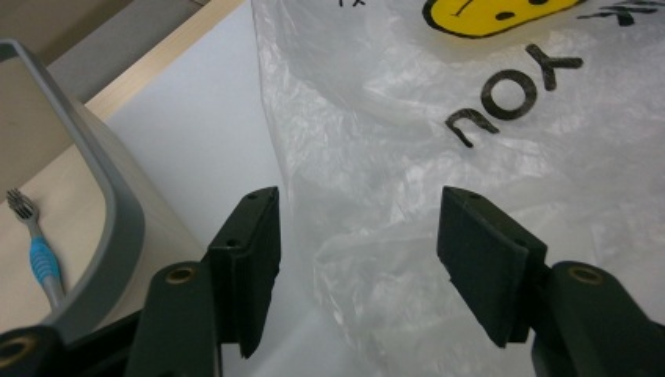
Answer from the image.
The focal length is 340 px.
[request] Can you tell if the spot at column 631, row 253 is more than 11 inches away from the camera?
[reply] no
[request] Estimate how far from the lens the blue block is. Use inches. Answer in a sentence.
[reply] I can't tell, because I don't see any blue block.
[request] Locate the bag with one point.
[reply] column 471, row 118
[request] Is the spot at column 540, row 117 or the spot at column 212, row 173 the nearer one? Tell me briefly.
[reply] Should be the spot at column 540, row 117.
[request] Locate a toothbrush with one point.
[reply] column 38, row 259
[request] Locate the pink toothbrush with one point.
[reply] This photo doesn't show any pink toothbrush.
